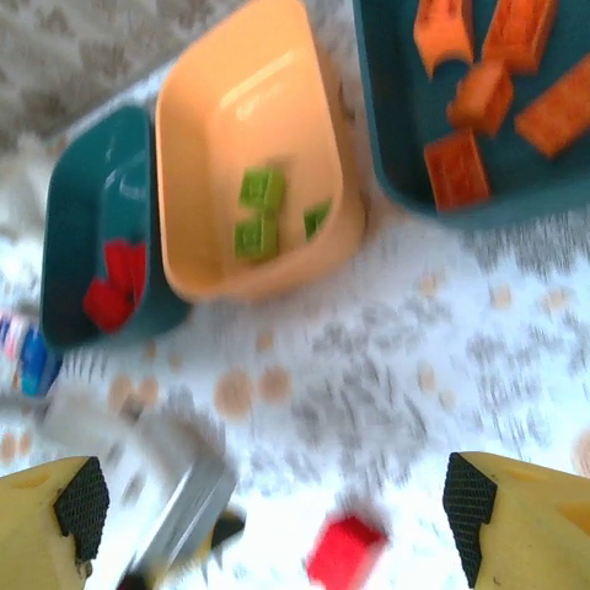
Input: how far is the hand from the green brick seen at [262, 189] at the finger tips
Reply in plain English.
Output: That's about 32.9 cm.
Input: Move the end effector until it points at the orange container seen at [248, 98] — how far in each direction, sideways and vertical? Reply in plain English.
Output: You'd go 1.9 cm to the left and 4.8 cm up.
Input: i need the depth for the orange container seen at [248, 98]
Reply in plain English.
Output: Depth: 46.2 cm.
